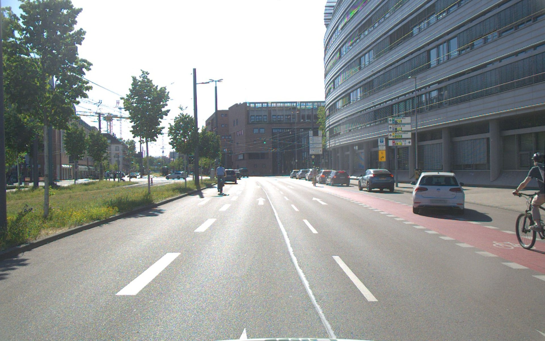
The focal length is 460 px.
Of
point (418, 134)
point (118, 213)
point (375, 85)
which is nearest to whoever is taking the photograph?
point (118, 213)

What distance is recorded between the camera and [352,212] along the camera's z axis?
53.6 feet

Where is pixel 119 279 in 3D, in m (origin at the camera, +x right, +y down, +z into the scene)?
(-2.25, 1.52, 6.52)

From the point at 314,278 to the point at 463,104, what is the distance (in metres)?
29.5

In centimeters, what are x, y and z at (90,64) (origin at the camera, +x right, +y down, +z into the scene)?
(-517, -271, 1270)

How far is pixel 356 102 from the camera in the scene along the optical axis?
55077mm

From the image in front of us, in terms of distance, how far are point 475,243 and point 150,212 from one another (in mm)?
10872

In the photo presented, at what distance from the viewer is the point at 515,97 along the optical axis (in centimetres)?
2740

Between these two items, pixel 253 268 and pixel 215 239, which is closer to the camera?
pixel 253 268

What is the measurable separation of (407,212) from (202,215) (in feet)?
23.7

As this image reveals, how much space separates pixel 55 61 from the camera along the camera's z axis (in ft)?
39.1

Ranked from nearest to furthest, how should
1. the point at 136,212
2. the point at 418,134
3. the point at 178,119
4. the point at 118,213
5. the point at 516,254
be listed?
the point at 516,254 < the point at 118,213 < the point at 136,212 < the point at 178,119 < the point at 418,134

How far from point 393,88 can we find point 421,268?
39.1 metres

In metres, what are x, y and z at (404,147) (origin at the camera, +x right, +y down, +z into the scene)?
(12.50, -1.92, 44.96)

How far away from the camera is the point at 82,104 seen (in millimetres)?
12818

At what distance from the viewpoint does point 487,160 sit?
32.0m

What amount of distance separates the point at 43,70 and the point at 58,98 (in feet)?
2.65

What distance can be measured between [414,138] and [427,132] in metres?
1.57

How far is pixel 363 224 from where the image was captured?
1310 cm

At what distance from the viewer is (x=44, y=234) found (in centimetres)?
993

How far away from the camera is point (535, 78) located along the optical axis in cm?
2599

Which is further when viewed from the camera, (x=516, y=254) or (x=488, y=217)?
(x=488, y=217)

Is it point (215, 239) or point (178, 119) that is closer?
point (215, 239)
